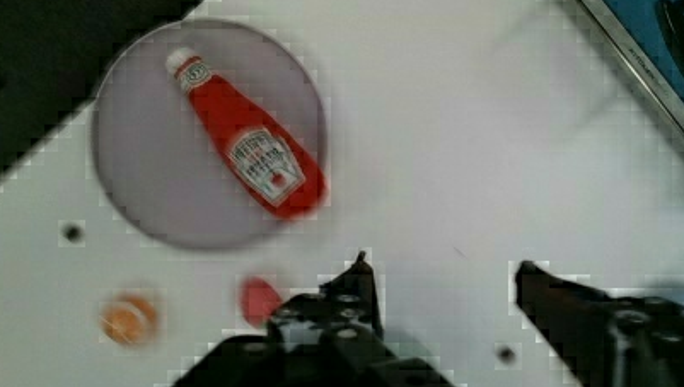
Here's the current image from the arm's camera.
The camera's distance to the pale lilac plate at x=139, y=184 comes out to 550mm.
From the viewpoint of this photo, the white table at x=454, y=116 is 550mm away.
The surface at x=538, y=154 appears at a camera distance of 549mm.
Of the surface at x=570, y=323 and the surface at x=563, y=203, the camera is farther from the surface at x=563, y=203.
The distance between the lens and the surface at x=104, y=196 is 555mm.
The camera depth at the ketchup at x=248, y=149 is 511mm.
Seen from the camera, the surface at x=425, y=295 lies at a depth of 550mm.
